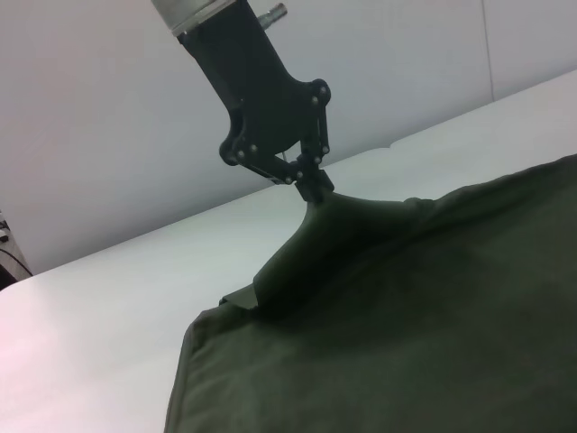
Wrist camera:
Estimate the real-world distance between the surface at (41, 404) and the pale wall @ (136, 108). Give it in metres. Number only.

0.432

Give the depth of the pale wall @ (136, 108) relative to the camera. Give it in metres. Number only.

0.764

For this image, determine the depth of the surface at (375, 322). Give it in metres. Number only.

0.431

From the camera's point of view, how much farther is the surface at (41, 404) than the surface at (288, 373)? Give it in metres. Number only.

0.061

